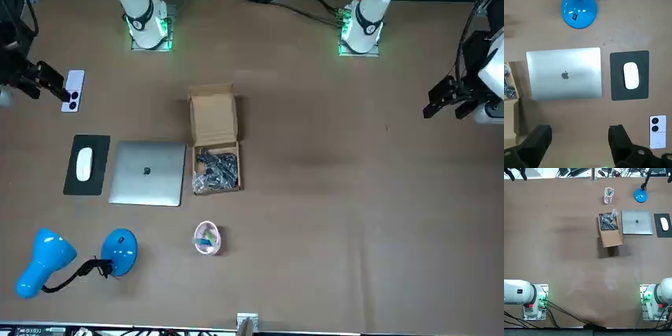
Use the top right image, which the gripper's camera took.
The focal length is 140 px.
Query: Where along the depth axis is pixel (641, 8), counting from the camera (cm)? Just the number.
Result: 52.8
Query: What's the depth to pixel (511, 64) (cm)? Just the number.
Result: 55.3
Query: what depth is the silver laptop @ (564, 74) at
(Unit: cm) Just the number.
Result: 57.5
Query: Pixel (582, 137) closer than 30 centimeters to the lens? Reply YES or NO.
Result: NO
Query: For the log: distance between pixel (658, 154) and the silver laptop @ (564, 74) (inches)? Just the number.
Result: 23.2
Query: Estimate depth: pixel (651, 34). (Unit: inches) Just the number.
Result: 21.4
